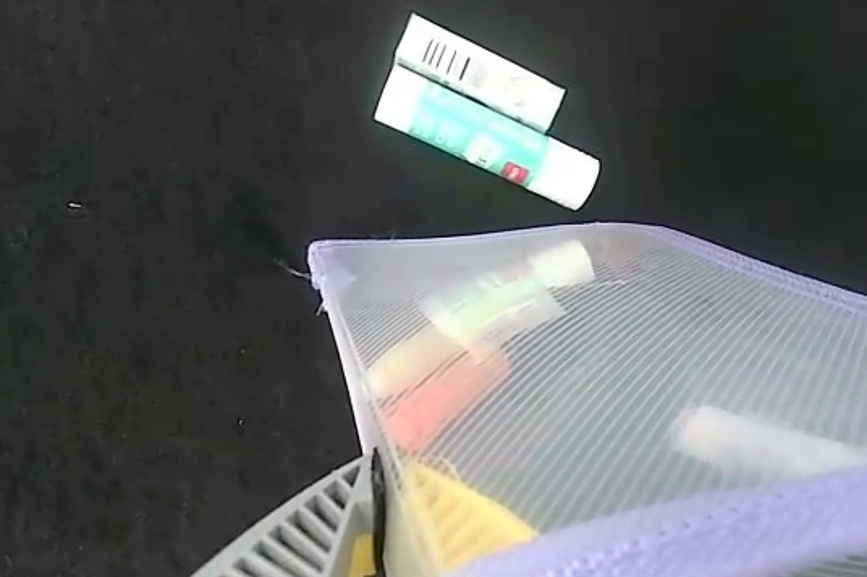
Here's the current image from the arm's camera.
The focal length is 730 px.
Question: How far does the teal-and-white glue stick at pixel (422,109) extend at its longest? Roughly is fine.
Answer: close to 89mm

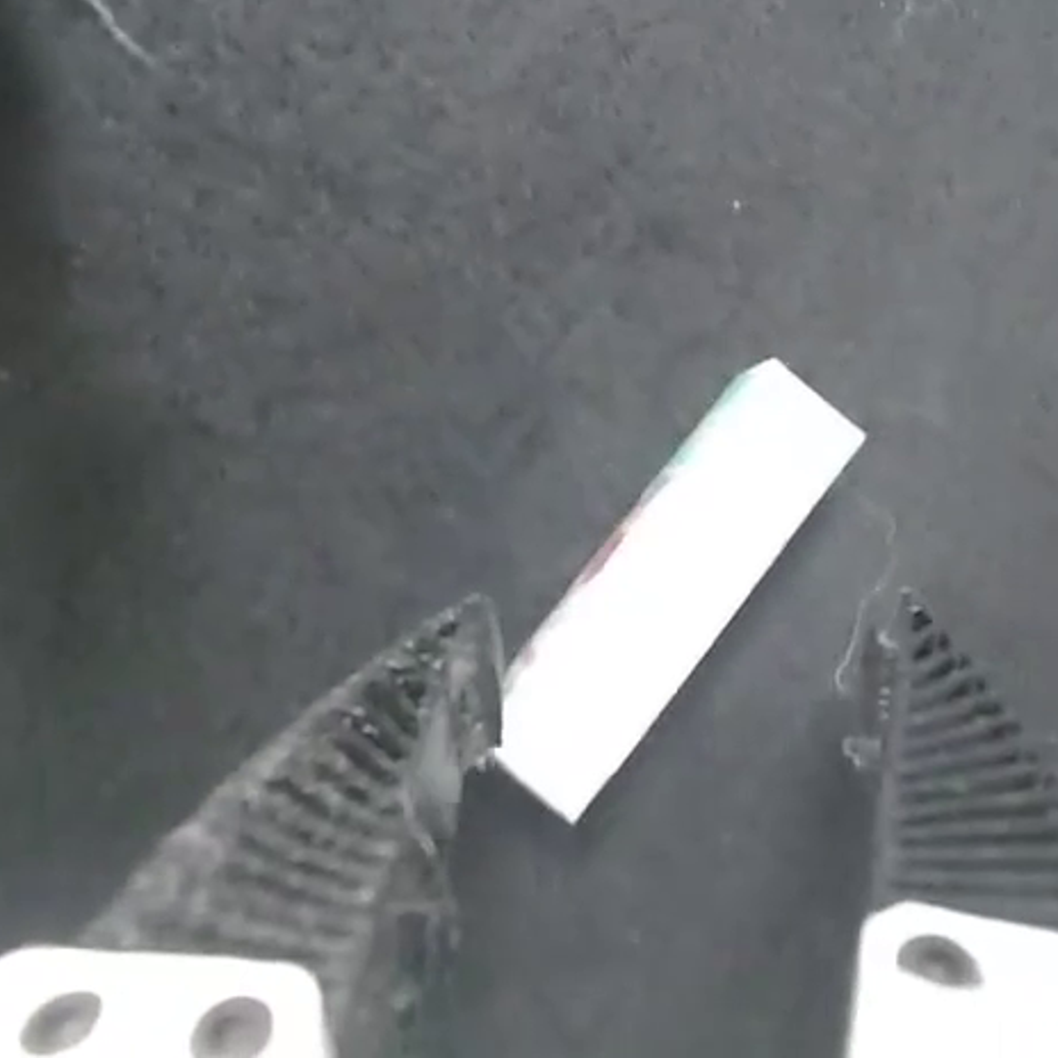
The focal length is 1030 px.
Question: How far does the white rectangular eraser-like block at pixel (641,614) extend at its longest? Roughly is fine.
Answer: close to 71mm

